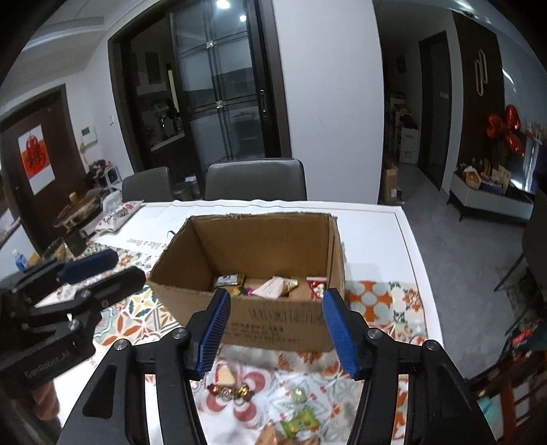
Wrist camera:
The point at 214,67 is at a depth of 1.081 meters.
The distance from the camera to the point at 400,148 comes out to 2.691 meters.
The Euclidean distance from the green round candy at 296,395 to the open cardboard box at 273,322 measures 0.126 meters.
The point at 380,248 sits 0.433 meters from the camera.
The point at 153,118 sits 2.193 meters from the camera.
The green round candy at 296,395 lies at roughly 0.225 meters from the camera.
